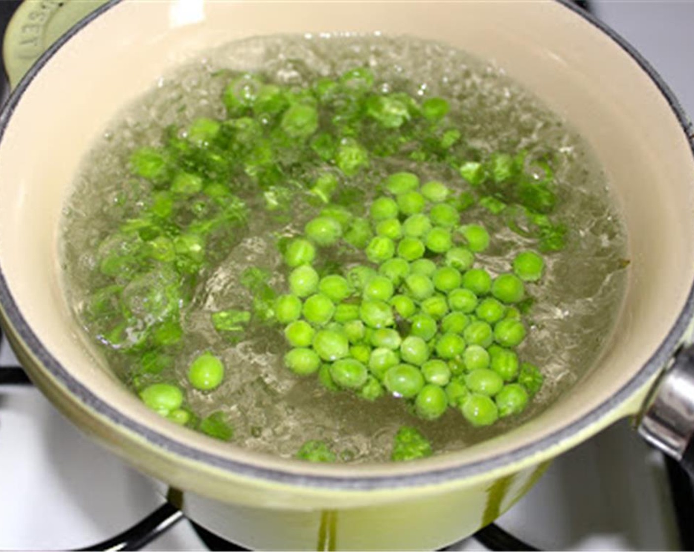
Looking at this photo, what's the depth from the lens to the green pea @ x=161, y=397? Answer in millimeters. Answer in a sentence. Along the camera's viewing axis, the green pea @ x=161, y=397 is 403 millimeters out.
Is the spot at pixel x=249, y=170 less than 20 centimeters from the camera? no
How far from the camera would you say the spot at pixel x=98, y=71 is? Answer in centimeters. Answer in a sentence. From the viewpoint of this photo, the spot at pixel x=98, y=71 is 44.3 centimeters away.
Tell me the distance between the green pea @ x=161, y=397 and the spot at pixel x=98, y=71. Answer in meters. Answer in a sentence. A string stretched from the green pea @ x=161, y=397 to the spot at pixel x=98, y=71 would measure 0.103 meters.
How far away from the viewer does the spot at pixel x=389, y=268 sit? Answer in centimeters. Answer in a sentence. The spot at pixel x=389, y=268 appears at a camera distance of 43.2 centimeters.
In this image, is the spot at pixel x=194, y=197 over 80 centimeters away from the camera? no
